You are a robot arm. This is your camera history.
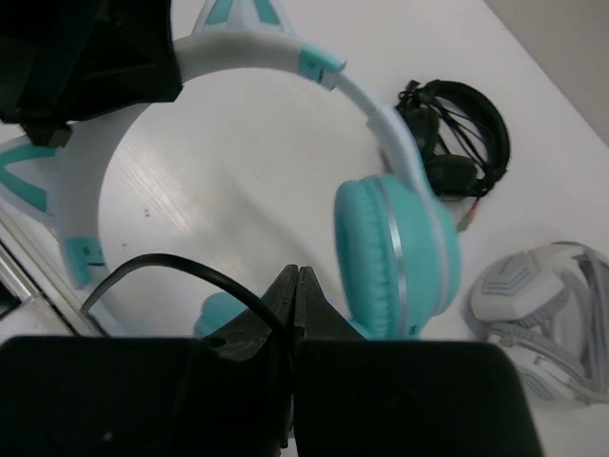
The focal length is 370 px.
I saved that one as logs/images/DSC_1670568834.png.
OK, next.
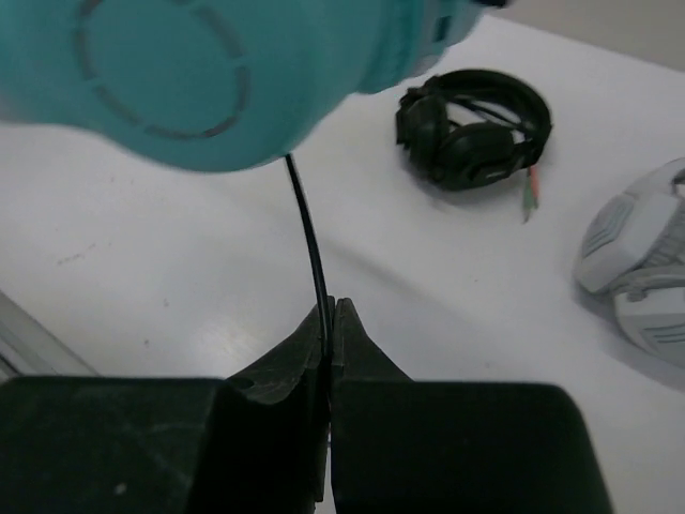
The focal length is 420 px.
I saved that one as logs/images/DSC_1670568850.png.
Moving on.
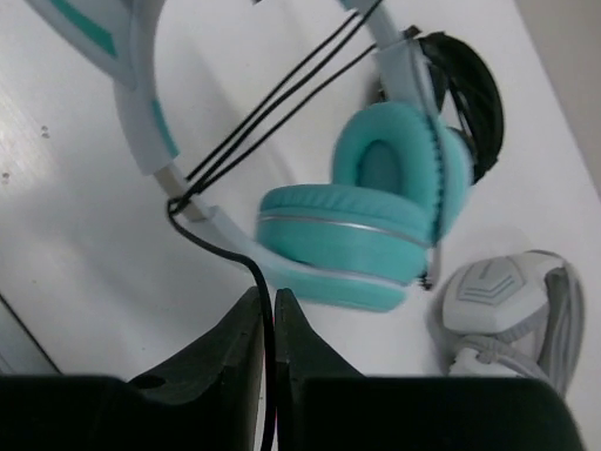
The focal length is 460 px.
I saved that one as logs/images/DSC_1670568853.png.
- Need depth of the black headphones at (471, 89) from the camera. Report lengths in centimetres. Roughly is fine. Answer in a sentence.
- I'd estimate 55 cm.
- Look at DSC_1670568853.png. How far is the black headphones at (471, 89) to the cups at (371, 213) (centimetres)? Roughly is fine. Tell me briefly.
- Roughly 41 cm.
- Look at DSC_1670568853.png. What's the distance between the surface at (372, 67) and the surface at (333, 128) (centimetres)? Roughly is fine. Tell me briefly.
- 9 cm or so.
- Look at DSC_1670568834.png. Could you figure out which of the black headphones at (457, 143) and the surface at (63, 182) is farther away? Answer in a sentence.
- The black headphones at (457, 143) lie farther out.
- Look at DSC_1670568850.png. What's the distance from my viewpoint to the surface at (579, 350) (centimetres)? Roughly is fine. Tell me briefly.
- Maybe 37 cm.
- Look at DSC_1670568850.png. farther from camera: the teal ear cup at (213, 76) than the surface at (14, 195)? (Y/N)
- N
